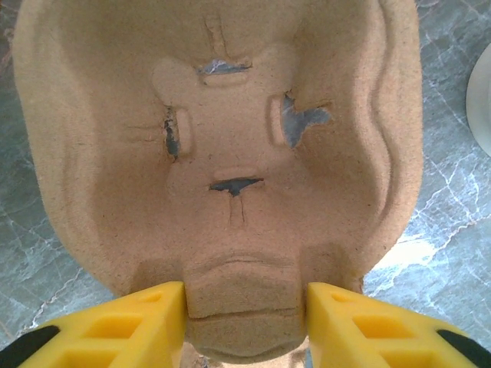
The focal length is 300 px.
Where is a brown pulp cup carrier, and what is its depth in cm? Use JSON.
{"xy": [231, 115], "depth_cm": 11.8}
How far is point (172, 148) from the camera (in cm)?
11.9
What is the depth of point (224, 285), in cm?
8.0
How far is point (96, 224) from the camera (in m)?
0.086
